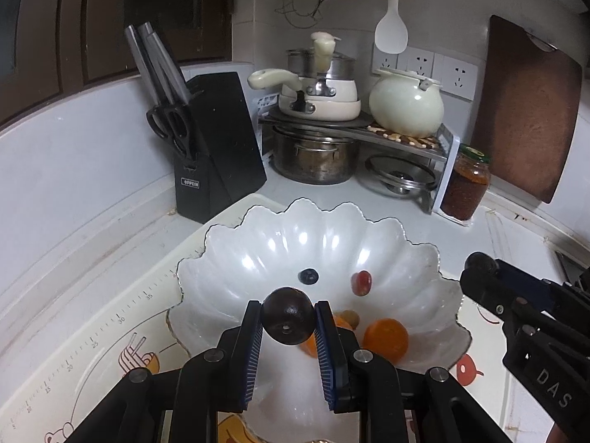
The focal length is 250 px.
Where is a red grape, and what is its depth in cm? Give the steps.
Location: (361, 282)
Edges: (361, 270), (361, 296)
Apparent span = 296 - 270 = 26 px
True span ≈ 3.1 cm
Distance from the camera = focal length * true span / apparent span = 250 * 3.1 / 26 = 29.8 cm
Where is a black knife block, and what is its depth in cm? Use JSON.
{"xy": [216, 149], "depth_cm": 34.2}
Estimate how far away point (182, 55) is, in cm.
37.9
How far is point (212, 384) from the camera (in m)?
0.07
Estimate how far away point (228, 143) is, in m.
0.36
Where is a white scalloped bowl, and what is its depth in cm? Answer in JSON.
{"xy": [249, 252], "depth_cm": 30.3}
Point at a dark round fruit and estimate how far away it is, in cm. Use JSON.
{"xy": [287, 320], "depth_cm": 10.9}
